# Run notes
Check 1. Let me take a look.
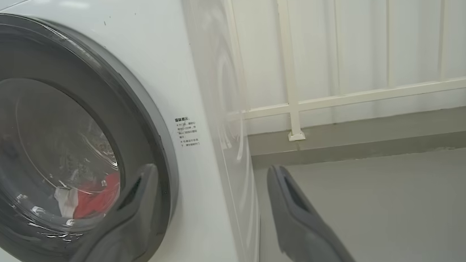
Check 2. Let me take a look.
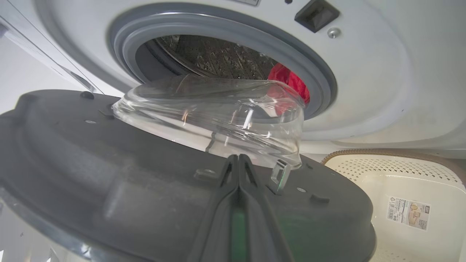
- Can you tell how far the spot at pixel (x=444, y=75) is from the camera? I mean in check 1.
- Approximately 1.3 m
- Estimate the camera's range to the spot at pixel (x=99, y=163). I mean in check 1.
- Approximately 0.6 m
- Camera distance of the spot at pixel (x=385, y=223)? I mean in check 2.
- Approximately 0.4 m
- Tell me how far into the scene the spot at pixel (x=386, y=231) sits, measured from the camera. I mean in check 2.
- Approximately 0.4 m
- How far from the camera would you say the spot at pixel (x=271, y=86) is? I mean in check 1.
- Approximately 1.4 m
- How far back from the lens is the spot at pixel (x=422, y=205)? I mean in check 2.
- Approximately 0.4 m
